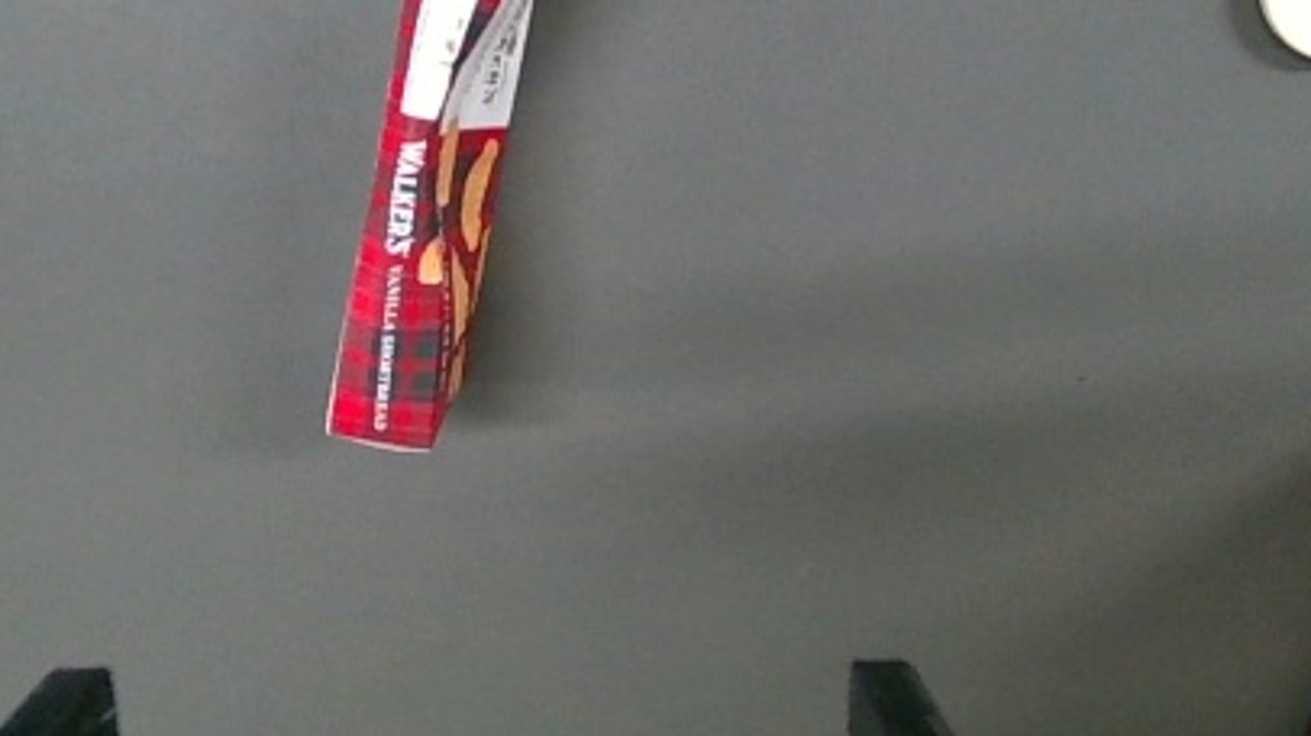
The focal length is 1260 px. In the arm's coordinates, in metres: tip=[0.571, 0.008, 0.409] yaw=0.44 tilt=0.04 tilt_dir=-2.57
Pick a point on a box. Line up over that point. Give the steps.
Box: pixel (440, 163)
Spot straight below the gripper: (573, 234)
Offset right in the picture ~ -0.048 m
Offset up in the picture ~ 0.039 m
Picture right, in the arm's axes = (cos(yaw), sin(yaw)) = (cos(0.44), sin(0.44)) = (0.905, 0.426)
Picture up, in the arm's axes = (-sin(yaw), cos(yaw)) = (-0.426, 0.905)
Move = offset right * picture right + offset up * picture up = -0.048 * (0.905, 0.426) + 0.039 * (-0.426, 0.905) = (-0.060, 0.015) m
Target = tip + move = (0.571, 0.008) + (-0.060, 0.015) = (0.511, 0.023) m
Length of the move = sqrt((-0.060)**2 + 0.015**2) = 0.062 m
Lined up before moving (within 0.02 m)? 0.062 >= 0.02, so no
